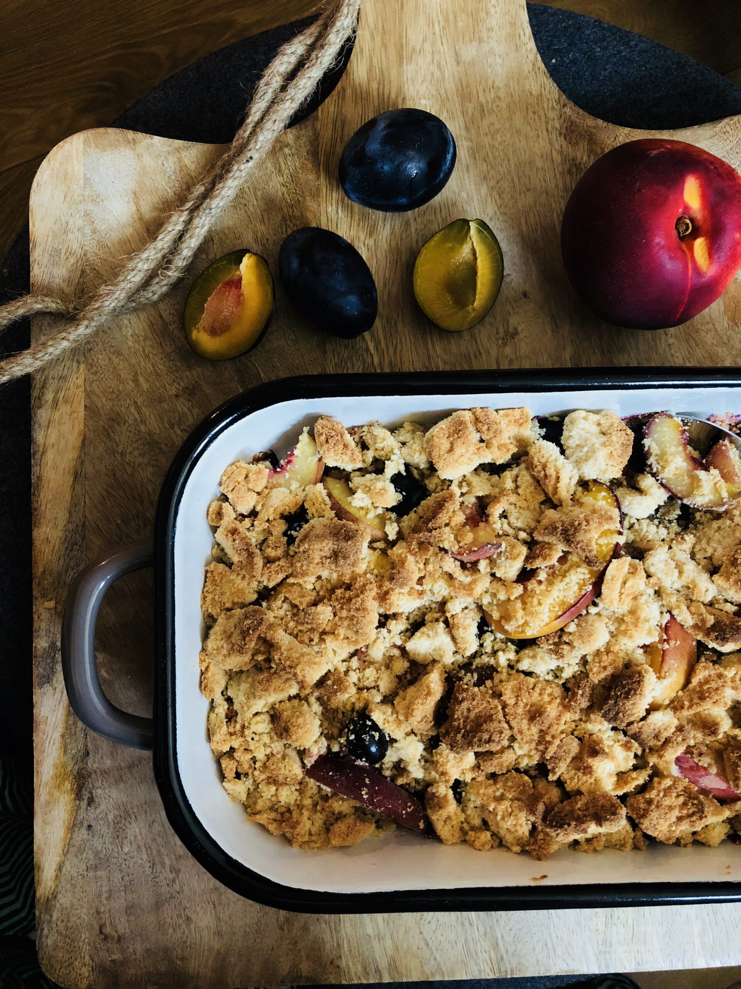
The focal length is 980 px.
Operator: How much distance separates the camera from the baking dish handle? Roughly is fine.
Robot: Approx. 350 mm.
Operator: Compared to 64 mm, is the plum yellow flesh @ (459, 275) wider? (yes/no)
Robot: No.
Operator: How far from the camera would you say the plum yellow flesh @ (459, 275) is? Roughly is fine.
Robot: Approx. 374 mm.
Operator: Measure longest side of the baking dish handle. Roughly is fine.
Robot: Approx. 64 mm.
